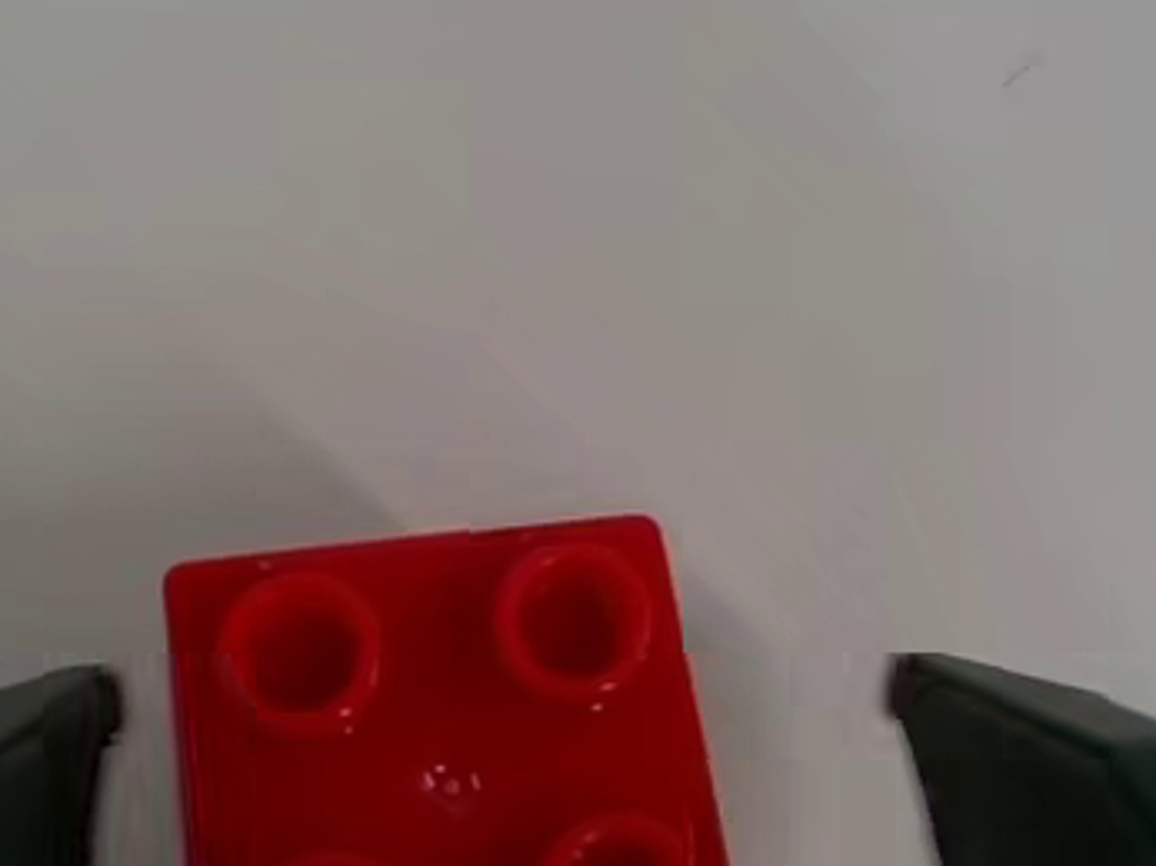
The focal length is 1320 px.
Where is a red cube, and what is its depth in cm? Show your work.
Position in the image: (454, 797)
Edge pixels: (185, 838), (708, 757)
Apparent size = √((708 - 185)² + (838 - 757)²) = 529 px
True size ≈ 3.6 cm
Distance = focal length × true size / apparent size = 1320 × 3.6 / 529 = 9.0 cm
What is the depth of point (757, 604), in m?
0.119
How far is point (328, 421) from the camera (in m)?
0.123
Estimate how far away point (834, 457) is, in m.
0.126
